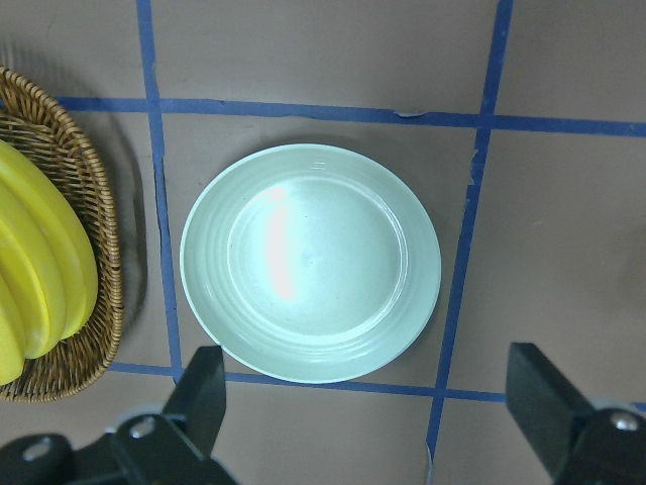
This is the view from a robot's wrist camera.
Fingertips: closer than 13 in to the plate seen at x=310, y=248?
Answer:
Yes
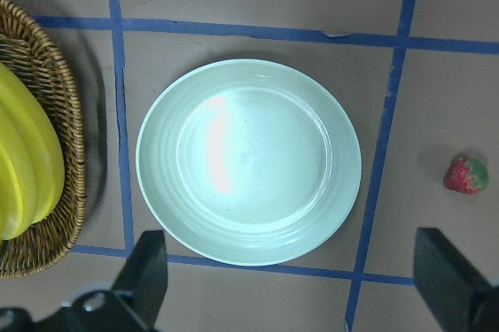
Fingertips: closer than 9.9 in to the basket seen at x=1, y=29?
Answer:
No
